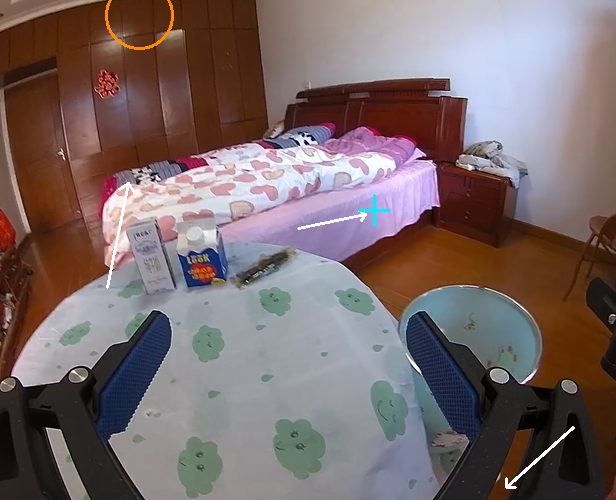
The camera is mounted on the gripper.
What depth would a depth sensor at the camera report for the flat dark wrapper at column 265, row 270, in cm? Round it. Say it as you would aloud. Fifty centimetres
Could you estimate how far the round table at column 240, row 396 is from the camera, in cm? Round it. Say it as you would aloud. Twenty-eight centimetres
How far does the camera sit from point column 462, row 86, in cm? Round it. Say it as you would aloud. One hundred seventy-five centimetres
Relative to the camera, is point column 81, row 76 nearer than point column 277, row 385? Nope
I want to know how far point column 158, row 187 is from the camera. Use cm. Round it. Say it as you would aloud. One hundred thirty-three centimetres
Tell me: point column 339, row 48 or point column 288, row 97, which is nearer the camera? Point column 339, row 48
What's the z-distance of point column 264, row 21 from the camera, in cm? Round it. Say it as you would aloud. Three hundred six centimetres
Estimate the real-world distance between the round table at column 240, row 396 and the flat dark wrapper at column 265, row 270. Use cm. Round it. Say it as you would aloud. Twenty-five centimetres
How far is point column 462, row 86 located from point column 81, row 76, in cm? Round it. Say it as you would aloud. Three hundred seventy-five centimetres
